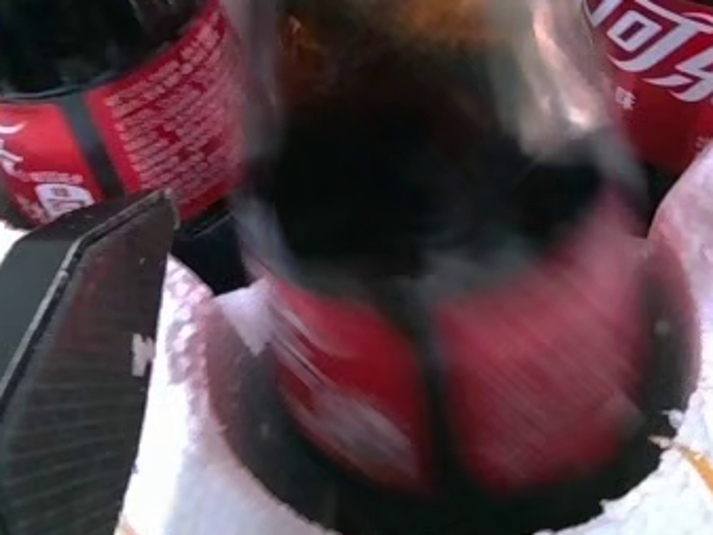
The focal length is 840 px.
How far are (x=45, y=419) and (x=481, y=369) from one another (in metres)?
0.05

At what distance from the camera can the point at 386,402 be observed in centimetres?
10.5

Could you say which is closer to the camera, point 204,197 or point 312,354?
point 312,354

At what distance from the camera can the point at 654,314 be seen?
0.367 feet

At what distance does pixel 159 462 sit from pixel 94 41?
0.208 feet

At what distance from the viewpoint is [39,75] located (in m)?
0.13

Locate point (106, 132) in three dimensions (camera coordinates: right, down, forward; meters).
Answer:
(-0.040, -0.022, 0.134)

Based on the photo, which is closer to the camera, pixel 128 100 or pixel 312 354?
pixel 312 354

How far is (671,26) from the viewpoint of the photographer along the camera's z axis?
126 millimetres

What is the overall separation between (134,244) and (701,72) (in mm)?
90

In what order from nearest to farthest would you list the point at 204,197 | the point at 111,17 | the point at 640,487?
the point at 640,487 < the point at 111,17 < the point at 204,197

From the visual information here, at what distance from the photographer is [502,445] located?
0.347ft

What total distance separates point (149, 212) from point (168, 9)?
0.05m

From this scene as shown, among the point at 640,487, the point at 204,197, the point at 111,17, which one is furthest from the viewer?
the point at 204,197

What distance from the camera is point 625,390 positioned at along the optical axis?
0.11 metres

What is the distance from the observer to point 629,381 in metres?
0.11

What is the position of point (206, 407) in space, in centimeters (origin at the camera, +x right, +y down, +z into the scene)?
(-1.9, 1.8, 10.9)

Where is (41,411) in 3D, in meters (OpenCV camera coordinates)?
(-0.025, 0.011, 0.066)

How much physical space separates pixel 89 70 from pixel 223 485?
0.07 metres

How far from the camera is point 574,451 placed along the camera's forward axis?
4.22 inches

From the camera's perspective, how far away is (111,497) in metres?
0.08

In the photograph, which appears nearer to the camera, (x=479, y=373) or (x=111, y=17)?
(x=479, y=373)
